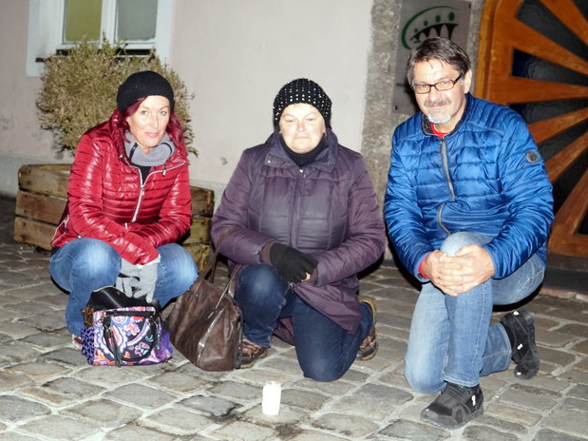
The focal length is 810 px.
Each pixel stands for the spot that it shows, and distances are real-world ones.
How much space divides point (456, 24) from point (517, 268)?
12.6 feet

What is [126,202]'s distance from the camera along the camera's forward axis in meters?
4.48

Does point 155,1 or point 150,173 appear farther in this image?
point 155,1

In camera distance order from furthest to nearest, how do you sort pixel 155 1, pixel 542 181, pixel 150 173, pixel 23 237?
1. pixel 155 1
2. pixel 23 237
3. pixel 150 173
4. pixel 542 181

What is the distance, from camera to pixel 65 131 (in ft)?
25.0

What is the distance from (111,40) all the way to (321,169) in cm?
564

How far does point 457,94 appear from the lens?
12.5ft

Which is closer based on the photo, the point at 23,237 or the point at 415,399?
the point at 415,399

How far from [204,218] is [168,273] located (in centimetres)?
208

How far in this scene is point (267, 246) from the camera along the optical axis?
162 inches

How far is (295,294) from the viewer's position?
430 cm

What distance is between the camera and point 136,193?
4.49 metres

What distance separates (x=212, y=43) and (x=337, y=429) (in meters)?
5.32

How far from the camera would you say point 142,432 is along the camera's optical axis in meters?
3.40

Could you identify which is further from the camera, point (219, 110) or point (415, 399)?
point (219, 110)

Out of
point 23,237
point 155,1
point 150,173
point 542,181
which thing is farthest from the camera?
point 155,1

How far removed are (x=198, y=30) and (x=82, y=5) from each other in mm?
2204

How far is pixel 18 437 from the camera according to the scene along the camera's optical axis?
3252mm

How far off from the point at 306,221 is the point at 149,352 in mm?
1058

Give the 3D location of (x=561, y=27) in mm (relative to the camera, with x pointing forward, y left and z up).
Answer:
(7038, -2338, 1687)

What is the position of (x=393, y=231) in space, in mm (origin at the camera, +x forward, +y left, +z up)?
(4095, -506, -55)

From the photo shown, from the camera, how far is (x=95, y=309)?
4260 millimetres

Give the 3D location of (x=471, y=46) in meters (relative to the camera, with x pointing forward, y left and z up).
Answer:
(7.19, -1.58, 1.55)
